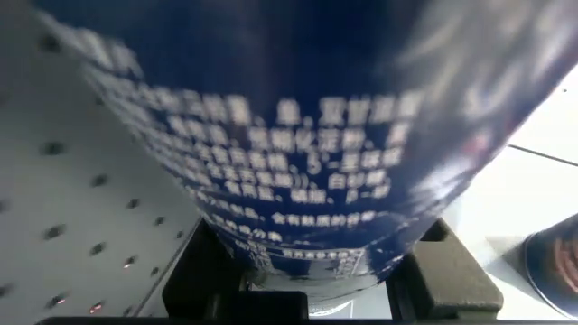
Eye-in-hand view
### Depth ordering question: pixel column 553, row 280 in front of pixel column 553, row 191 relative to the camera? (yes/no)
yes

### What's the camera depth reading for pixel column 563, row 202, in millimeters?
209mm

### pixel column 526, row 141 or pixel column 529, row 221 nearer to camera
pixel column 529, row 221

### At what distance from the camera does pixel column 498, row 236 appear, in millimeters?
204mm

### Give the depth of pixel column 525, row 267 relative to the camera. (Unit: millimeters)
192mm

